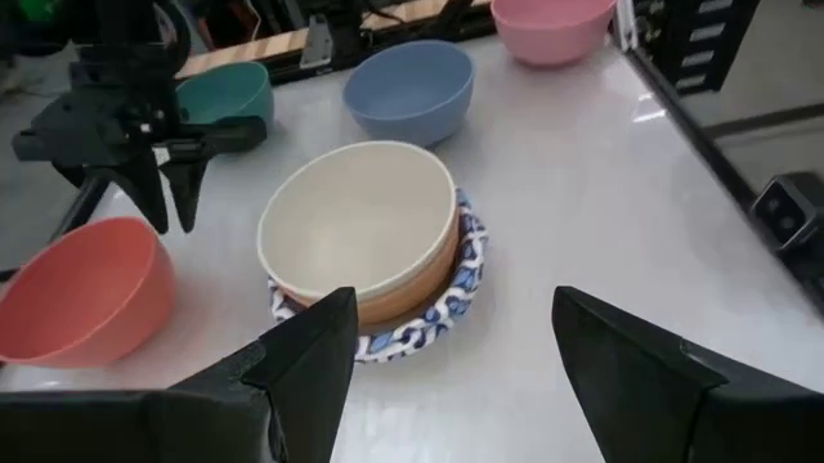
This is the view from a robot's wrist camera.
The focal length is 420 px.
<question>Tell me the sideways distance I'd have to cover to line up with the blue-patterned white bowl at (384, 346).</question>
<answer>3.3 cm left</answer>
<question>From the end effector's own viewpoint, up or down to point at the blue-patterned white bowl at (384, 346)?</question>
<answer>down</answer>
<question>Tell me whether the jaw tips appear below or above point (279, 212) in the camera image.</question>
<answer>below</answer>
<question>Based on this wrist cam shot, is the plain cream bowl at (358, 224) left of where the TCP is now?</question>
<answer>yep</answer>
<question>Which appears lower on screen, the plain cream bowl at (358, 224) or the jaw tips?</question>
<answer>the jaw tips</answer>
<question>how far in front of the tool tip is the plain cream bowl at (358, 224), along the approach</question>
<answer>approx. 27.1 cm</answer>
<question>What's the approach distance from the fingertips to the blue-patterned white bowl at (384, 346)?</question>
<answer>approx. 15.1 cm</answer>
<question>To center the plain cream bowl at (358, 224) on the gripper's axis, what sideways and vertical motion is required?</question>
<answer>6.4 cm left, 6.7 cm down</answer>
